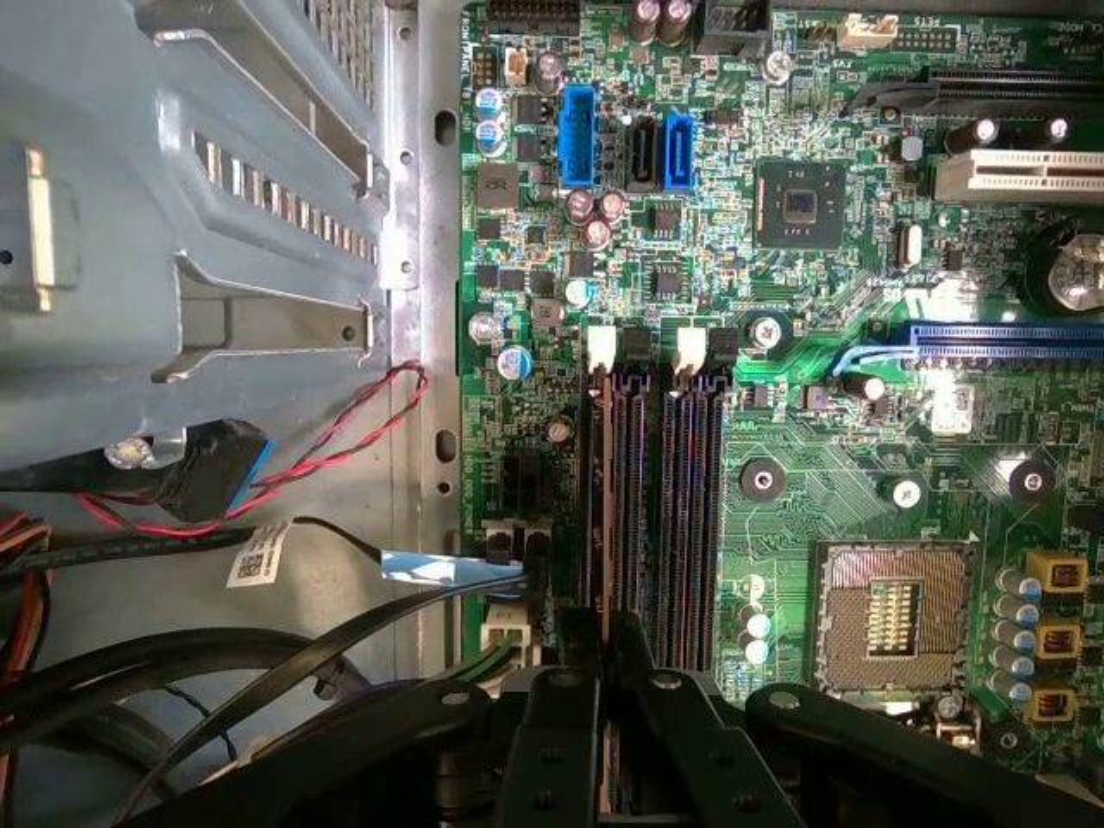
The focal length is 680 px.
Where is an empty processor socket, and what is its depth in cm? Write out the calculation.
Position in the image: (884, 613)
Endpoints: (818, 617), (965, 617)
Size in pixels = 965 - 818 = 147 px
Actual size ~ 4.1 cm
Depth = focal length * actual size / size in pixels = 680 * 4.1 / 147 = 19.0 cm
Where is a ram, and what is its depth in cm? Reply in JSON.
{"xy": [602, 499], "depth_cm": 16.9}
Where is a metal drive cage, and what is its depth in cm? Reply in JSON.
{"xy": [207, 225], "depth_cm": 7.9}
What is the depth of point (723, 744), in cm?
9.2
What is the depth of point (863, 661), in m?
0.19
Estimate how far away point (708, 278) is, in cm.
17.4
